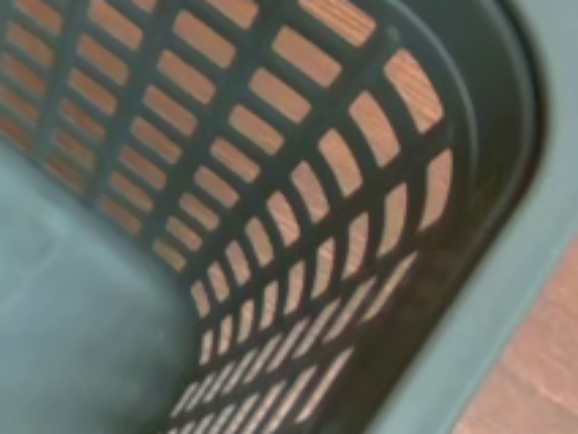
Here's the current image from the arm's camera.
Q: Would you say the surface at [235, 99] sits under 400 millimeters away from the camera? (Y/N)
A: Y
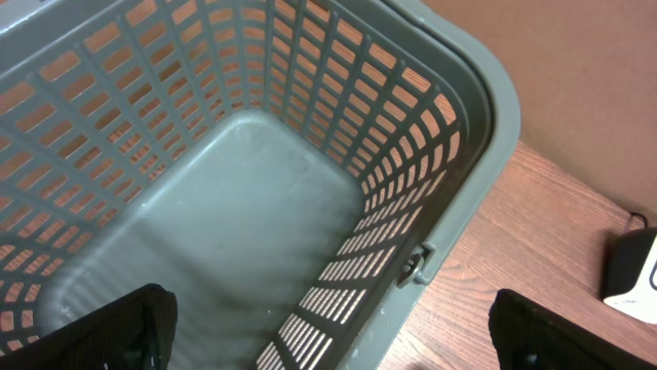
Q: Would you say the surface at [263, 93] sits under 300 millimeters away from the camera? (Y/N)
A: N
